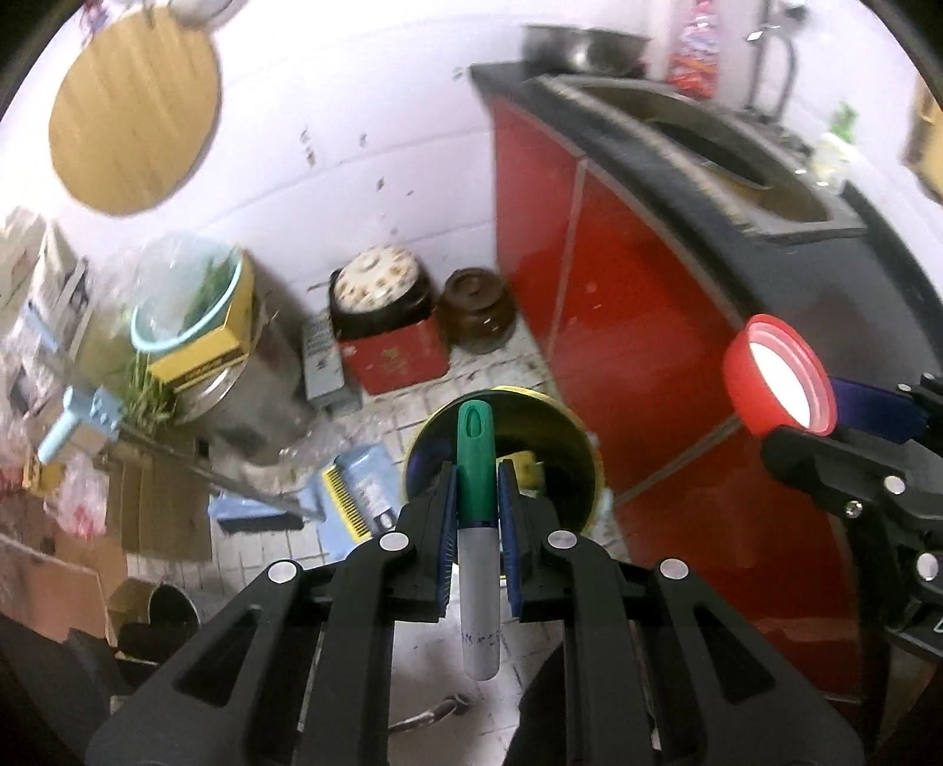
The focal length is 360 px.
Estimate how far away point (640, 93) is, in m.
0.479
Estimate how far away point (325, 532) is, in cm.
80.3
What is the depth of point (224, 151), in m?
0.538
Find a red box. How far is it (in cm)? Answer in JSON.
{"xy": [392, 354], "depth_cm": 92.2}
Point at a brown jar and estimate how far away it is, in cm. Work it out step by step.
Pixel: (478, 313)
Endpoints: (465, 351), (490, 269)
Apparent size = √((490 − 465)² + (351 − 269)²) = 86 px
Real size ≈ 25.0 cm
Distance = focal length × real size ÷ apparent size = 360 × 25.0 ÷ 86 = 104.7 cm
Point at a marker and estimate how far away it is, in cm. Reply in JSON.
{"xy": [476, 472], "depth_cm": 12.0}
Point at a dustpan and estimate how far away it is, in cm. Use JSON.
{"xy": [354, 489], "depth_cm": 90.2}
